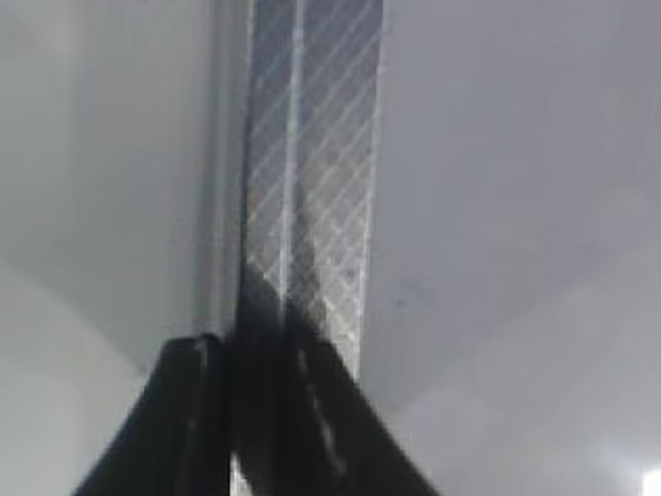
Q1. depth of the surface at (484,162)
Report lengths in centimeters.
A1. 13.9 cm or so.

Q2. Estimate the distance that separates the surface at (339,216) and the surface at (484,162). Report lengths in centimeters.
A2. roughly 2.2 cm

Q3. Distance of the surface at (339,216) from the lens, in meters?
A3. Roughly 0.132 m.

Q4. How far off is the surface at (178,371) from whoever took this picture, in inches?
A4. I'd estimate 4.2 in.

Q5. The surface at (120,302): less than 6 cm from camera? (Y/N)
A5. N.

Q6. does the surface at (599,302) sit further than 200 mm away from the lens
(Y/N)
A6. N.

